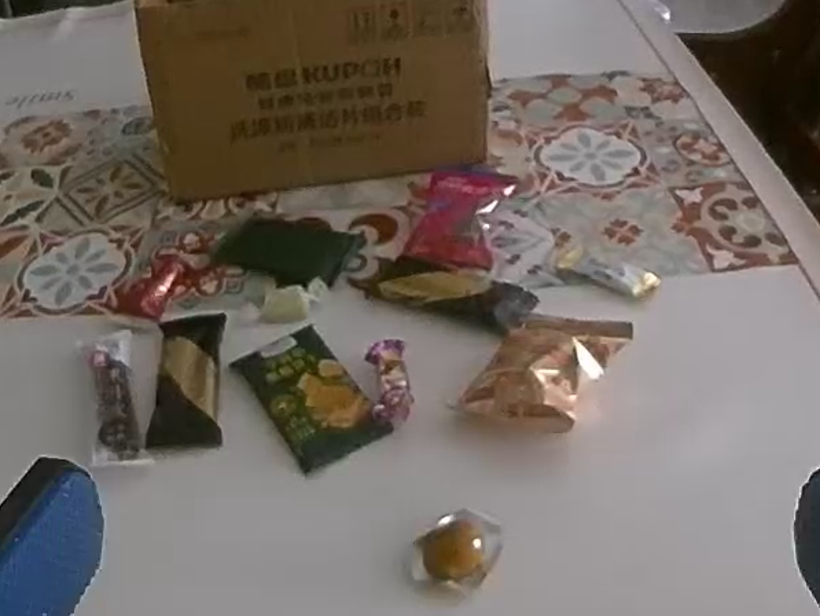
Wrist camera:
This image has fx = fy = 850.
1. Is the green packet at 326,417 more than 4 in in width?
nope
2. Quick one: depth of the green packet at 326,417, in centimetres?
40.5 cm from the camera.
